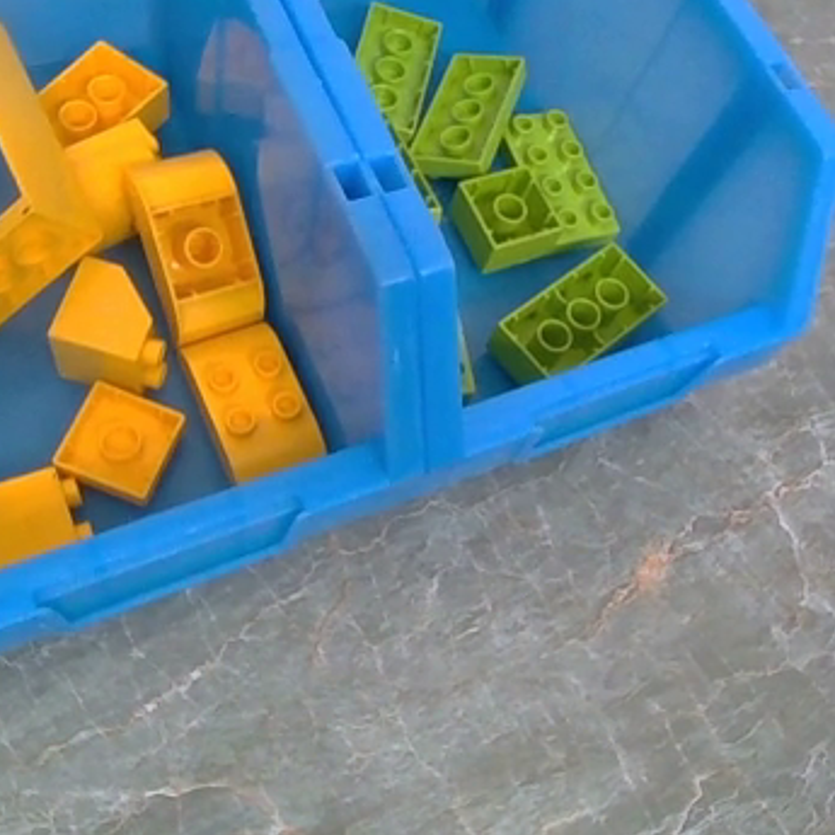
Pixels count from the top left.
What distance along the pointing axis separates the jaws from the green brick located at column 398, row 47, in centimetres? It's 36.4 centimetres.
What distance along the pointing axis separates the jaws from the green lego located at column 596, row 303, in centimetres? It's 27.5 centimetres.
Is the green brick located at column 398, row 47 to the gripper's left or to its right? I'd say left.
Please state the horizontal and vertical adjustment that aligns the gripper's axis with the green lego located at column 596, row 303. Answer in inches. The gripper should go 2.4 inches to the right and 2.1 inches down.
